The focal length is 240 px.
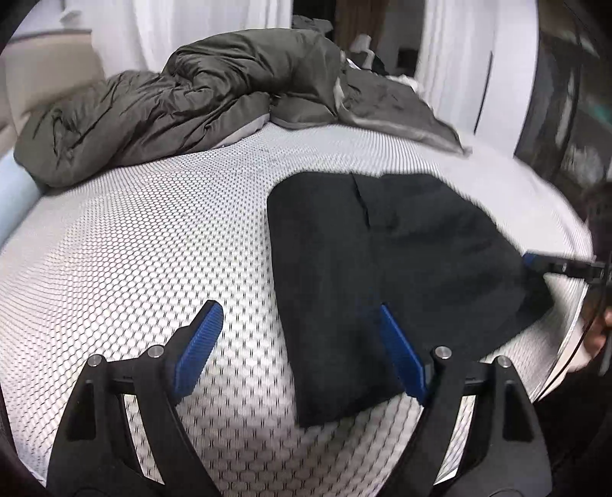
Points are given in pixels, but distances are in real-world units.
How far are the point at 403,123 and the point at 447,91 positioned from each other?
6.982 feet

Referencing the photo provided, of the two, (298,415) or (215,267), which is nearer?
(298,415)

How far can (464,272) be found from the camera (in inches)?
7.47

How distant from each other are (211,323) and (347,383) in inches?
3.47

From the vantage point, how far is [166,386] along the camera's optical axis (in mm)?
61

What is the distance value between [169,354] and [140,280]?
18.4 cm

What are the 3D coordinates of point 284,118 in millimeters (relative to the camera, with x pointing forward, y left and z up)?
(618, 40, 377)

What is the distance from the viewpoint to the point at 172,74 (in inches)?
24.33

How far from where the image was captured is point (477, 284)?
0.182 meters

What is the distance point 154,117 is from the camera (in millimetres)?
431

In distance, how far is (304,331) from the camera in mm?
153

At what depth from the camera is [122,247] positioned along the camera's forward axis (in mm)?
248

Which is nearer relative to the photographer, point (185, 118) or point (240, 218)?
point (240, 218)

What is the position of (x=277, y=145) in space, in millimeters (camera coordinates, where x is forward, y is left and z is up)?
(525, 49, 245)

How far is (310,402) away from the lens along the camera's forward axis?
0.123 m

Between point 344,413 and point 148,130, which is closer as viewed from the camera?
point 344,413

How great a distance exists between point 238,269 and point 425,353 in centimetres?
19.3
